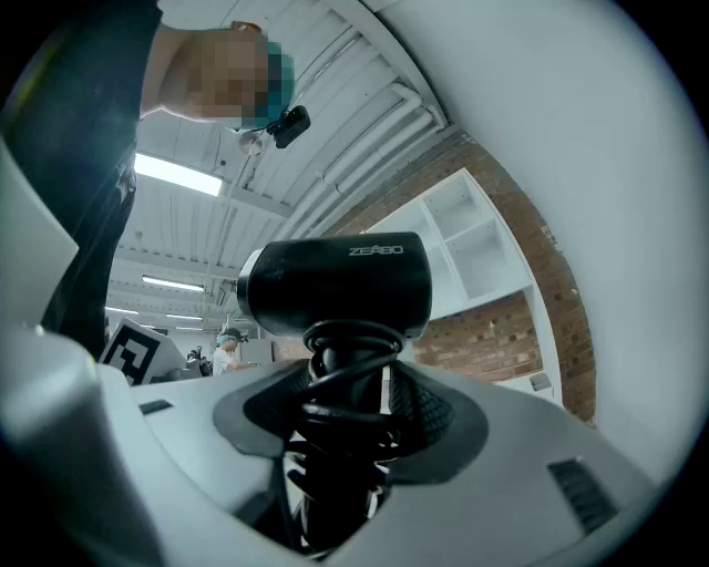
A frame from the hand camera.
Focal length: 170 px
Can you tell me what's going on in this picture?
A fisheye view looks past a black cylindrical device with a cord wrapped around its neck, with a person in a teal cap leaning in at the upper left and white shelving against a brick wall behind.
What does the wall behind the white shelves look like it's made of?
It looks like it's made of brick.
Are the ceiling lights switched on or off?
Switched on
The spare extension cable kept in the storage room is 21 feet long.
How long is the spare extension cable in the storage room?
The spare extension cable is 21 feet long.
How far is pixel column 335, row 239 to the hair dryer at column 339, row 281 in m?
0.03
